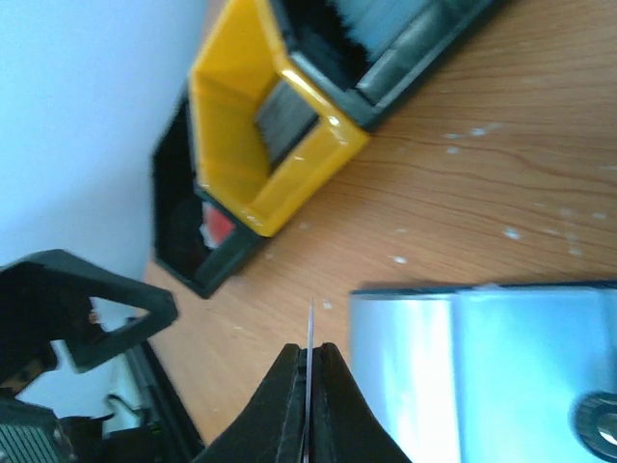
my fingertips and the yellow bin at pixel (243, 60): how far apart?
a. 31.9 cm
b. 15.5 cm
a
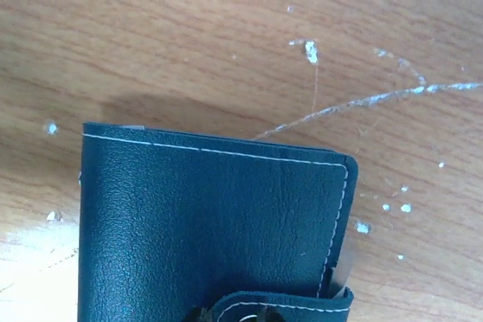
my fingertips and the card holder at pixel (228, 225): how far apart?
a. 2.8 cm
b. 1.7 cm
a
